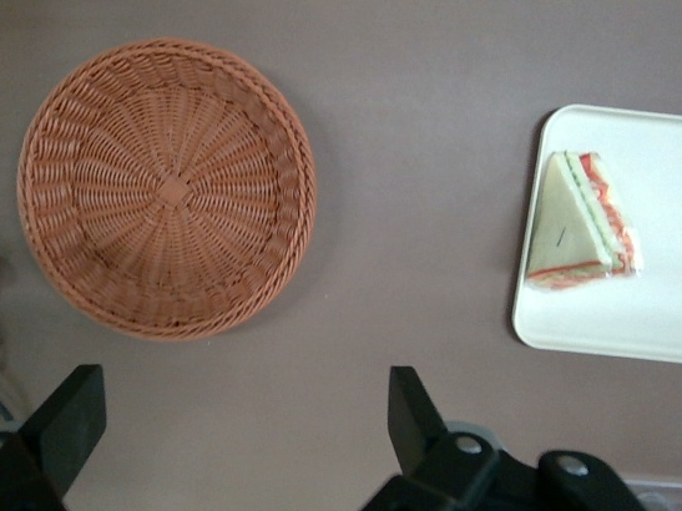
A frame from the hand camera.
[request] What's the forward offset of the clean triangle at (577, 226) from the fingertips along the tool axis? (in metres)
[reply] 0.296
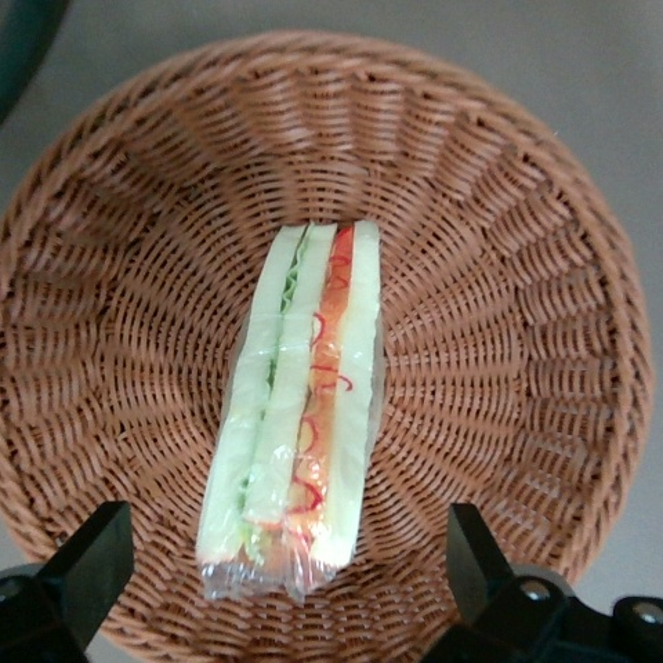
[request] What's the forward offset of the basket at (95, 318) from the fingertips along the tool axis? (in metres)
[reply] 0.110
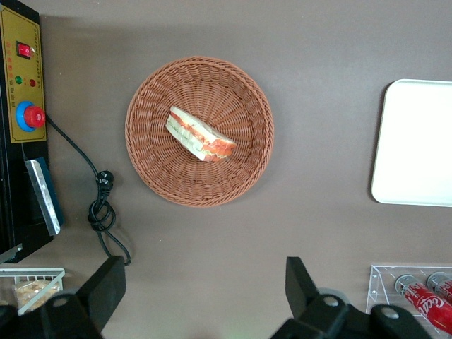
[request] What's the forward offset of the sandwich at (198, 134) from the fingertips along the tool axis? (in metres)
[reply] 0.334
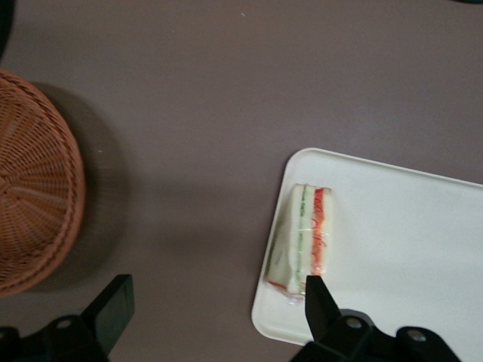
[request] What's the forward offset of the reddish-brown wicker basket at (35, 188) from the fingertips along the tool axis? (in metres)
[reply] 0.235
